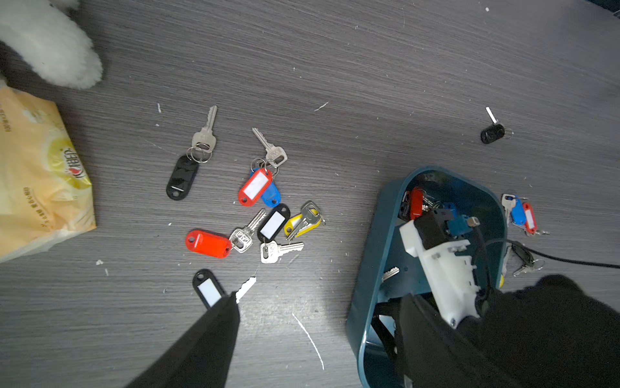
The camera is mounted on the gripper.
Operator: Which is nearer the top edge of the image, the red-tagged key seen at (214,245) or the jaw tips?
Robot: The red-tagged key seen at (214,245) is nearer the top of the image than the jaw tips.
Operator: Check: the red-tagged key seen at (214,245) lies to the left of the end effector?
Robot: yes
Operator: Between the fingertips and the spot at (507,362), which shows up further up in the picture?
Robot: The fingertips are further up in the picture.
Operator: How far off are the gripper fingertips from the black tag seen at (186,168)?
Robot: About 21.4cm from the black tag seen at (186,168).
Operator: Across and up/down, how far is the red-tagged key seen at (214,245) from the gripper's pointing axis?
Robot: It's 11.2cm left and 7.6cm down.
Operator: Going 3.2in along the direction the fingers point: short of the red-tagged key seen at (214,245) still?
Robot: yes
